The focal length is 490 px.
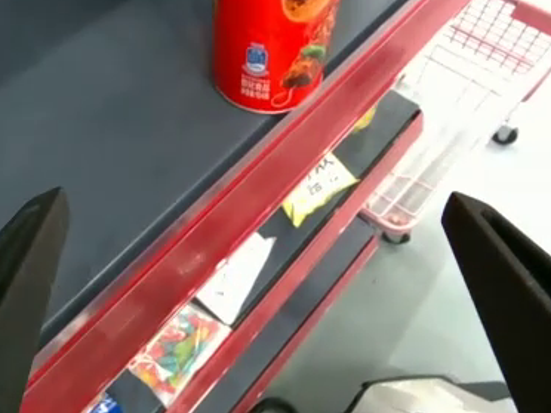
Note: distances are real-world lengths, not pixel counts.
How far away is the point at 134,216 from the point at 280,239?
0.47 meters

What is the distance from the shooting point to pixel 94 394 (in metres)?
0.23

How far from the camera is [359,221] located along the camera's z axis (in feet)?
3.95

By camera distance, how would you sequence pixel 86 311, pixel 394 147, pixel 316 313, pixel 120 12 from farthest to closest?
pixel 316 313 → pixel 394 147 → pixel 120 12 → pixel 86 311

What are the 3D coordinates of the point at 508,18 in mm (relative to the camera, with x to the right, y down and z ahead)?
(335, -272, 757)

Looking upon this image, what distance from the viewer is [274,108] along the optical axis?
0.930 ft

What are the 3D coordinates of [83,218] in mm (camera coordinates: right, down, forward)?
(-97, 6, 237)

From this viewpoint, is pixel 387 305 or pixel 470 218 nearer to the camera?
pixel 470 218

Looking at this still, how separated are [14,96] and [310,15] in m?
0.18

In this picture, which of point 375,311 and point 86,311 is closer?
point 86,311

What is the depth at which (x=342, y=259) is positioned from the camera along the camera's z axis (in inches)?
45.36

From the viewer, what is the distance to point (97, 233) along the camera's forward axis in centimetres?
23.4

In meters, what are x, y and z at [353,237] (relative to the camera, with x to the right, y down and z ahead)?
(0.181, 0.076, 1.185)

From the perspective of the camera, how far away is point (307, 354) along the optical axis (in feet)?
3.71

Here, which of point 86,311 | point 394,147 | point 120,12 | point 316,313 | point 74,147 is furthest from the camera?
point 316,313

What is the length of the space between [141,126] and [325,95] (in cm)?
11.3

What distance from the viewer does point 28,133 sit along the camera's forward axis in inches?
10.33

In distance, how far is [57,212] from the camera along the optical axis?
0.11 m

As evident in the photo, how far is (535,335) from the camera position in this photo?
0.320 feet

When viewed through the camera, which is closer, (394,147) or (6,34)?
(6,34)

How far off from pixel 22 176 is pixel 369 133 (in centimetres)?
65.5

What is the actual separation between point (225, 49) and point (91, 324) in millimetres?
157
